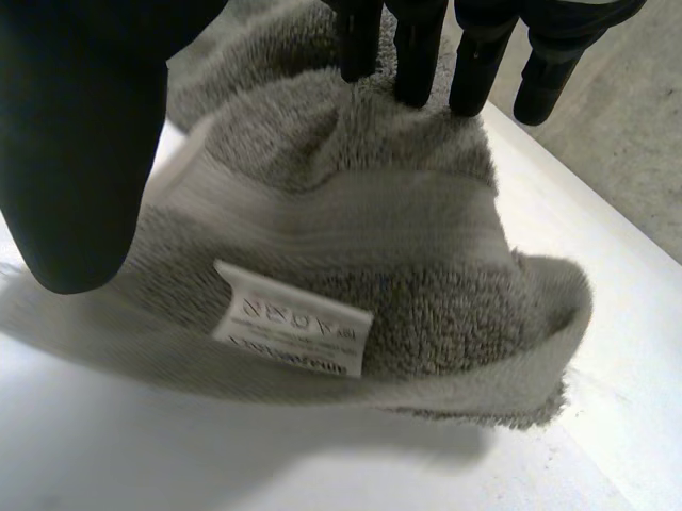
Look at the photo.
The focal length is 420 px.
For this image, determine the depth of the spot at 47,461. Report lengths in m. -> It's 0.097 meters away.
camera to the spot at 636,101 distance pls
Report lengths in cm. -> 58.8 centimeters.
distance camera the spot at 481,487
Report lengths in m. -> It's 0.145 meters away.
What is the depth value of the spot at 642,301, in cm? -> Its depth is about 36.7 centimeters.
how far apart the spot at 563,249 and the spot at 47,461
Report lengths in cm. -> I'd say 36.9 centimeters.
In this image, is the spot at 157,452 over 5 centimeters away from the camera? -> Yes
